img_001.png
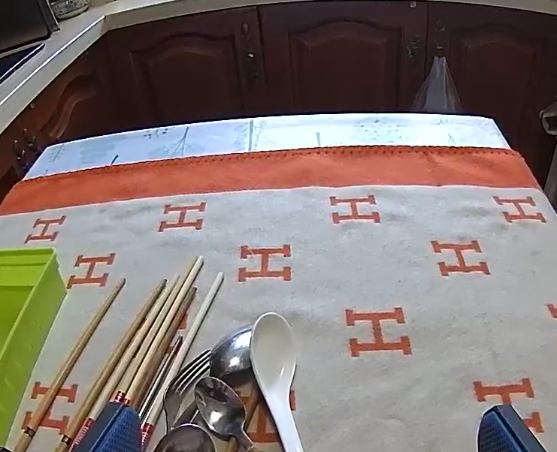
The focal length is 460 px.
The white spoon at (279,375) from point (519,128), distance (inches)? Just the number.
40.0
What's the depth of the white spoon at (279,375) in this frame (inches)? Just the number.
12.5
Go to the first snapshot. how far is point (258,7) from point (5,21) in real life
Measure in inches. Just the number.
22.2
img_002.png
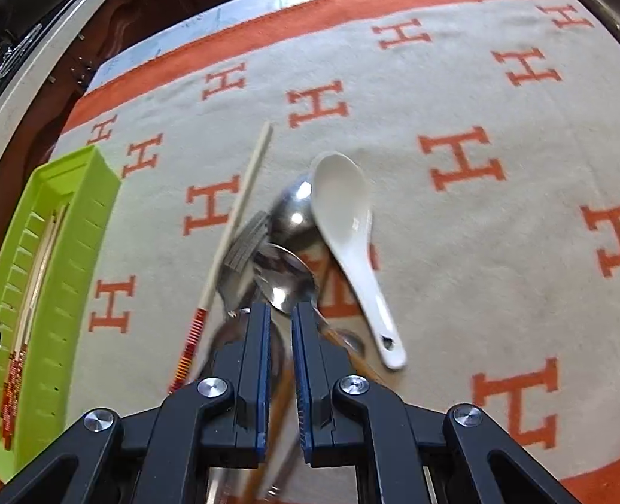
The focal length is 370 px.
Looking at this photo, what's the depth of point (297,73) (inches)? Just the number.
11.5
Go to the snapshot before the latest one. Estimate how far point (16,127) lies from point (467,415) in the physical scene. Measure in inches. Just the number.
28.9
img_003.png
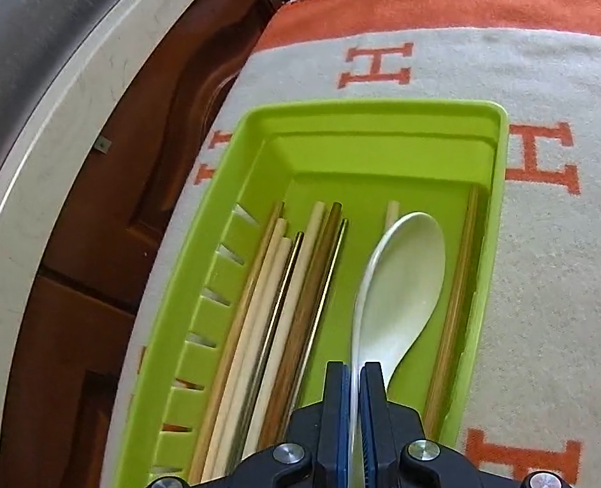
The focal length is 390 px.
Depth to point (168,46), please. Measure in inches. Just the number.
10.9
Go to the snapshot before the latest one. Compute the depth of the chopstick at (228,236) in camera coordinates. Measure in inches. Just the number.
9.4
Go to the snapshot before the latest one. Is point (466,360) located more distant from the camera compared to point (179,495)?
yes
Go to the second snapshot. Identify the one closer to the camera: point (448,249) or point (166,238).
point (448,249)
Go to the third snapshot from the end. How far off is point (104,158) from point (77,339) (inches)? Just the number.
12.1
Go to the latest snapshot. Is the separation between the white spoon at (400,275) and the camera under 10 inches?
yes
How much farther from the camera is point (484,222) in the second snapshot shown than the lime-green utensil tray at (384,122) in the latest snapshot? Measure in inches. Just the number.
1.5
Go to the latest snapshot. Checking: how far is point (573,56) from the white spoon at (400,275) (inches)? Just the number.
7.0
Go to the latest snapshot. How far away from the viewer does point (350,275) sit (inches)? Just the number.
6.6
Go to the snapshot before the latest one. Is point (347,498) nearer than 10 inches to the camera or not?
yes
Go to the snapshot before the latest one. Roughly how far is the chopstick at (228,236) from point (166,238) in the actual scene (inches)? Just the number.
2.2
